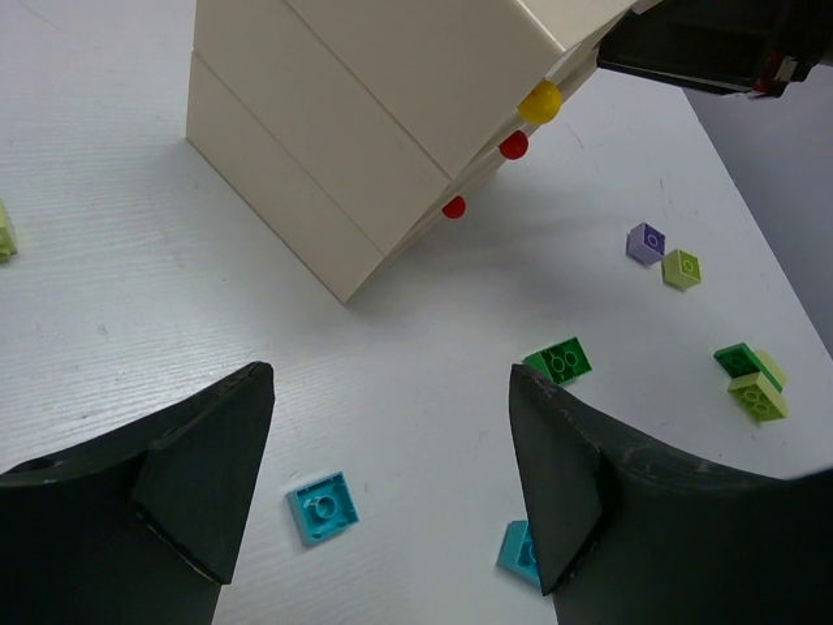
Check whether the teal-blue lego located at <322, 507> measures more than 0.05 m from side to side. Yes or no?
No.

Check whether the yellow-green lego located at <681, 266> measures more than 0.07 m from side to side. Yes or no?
No.

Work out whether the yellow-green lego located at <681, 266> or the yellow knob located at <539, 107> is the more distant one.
The yellow-green lego is deeper.

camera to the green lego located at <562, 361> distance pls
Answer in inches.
16.6 in or so.

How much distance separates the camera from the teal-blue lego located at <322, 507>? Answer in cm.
Around 31.2 cm.

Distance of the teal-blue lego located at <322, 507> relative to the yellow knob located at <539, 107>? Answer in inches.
It's about 9.9 in.

